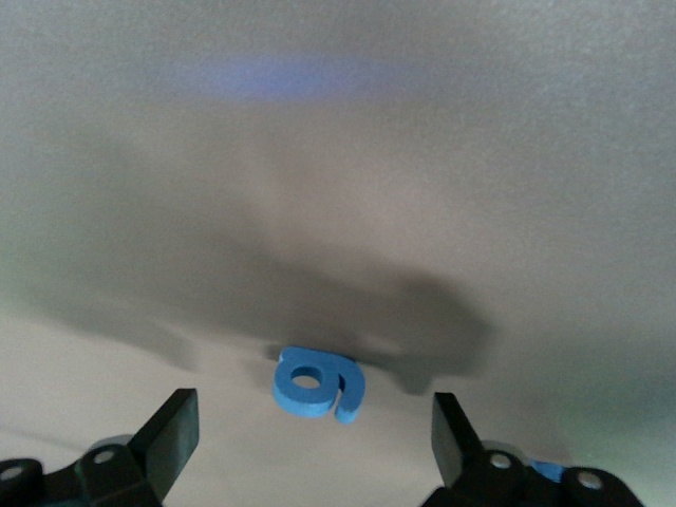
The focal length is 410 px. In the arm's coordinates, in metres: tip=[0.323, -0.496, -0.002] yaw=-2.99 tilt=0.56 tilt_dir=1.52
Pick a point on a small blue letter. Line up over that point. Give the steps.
Small blue letter: pixel (336, 374)
Going straight down, the gripper lands at: (319, 394)
Gap right in the picture ≈ 0.009 m
Gap up in the picture ≈ 0.027 m
Picture right, in the arm's axes = (cos(yaw), sin(yaw)) = (cos(-2.99), sin(-2.99)) = (-0.989, -0.151)
Picture up, in the arm's axes = (-sin(yaw), cos(yaw)) = (0.151, -0.989)
Move = gap right * picture right + gap up * picture up = 0.009 * (-0.989, -0.151) + 0.027 * (0.151, -0.989) = (-0.005, -0.028) m
New position = tip + move = (0.323, -0.496) + (-0.005, -0.028) = (0.318, -0.524) m
Distance to move = sqrt((-0.005)^2 + (-0.028)^2) = 0.028 m
Already lined up (within 0.02 m)? 0.028 >= 0.02, so no
